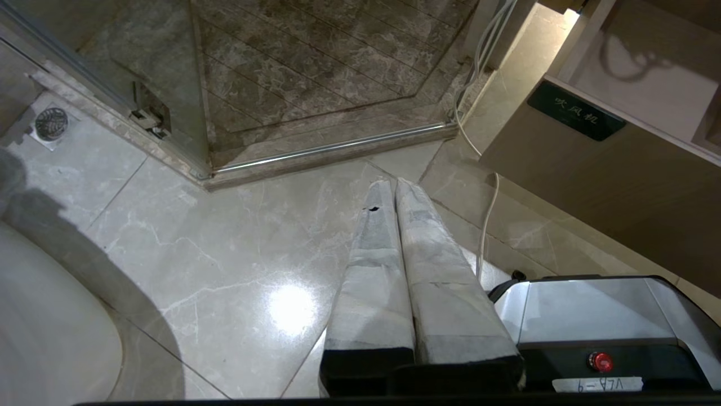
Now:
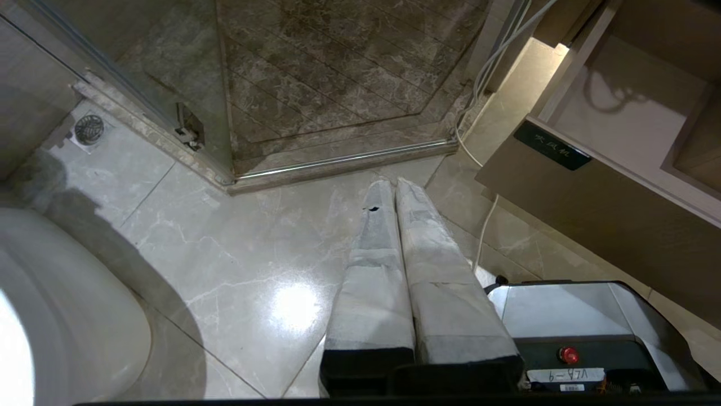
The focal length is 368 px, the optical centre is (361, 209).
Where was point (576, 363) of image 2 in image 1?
[610, 371]
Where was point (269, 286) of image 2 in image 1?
[253, 290]
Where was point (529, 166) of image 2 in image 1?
[544, 141]
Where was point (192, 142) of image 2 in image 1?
[156, 128]
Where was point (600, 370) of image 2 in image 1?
[638, 379]
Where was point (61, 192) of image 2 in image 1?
[20, 193]
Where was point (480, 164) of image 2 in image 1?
[479, 152]
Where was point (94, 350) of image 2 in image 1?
[46, 371]
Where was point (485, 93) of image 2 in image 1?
[486, 71]
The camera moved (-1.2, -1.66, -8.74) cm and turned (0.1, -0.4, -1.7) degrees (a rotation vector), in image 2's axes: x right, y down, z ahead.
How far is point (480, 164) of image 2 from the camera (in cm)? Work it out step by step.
Match in image 1: (479, 152)
Lens distortion: small
Corrected for the turn = (479, 152) rotated by (-0.1, 0.4, 1.7) degrees = (483, 156)
Shift in y = 156 - 164 = -8 px, too small to triangulate
Estimated depth ≈ 95.9 cm
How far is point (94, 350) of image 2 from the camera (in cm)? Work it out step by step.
Match in image 1: (46, 371)
Lens distortion: small
Corrected for the turn = (46, 371) rotated by (-0.1, 0.4, 1.7) degrees = (46, 361)
Shift in x = 46 - 94 = -48 px
Pixels from centre = 46 - 361 = -315 px
Depth = (focal length × move right - pixels from centre × move ahead) / shift = (368 × (-1.2) - (-315) × (-8.74)) / (-48) = (-441.6 - 2753.1) / (-48) = -3194.7 / (-48) = 66.6 cm
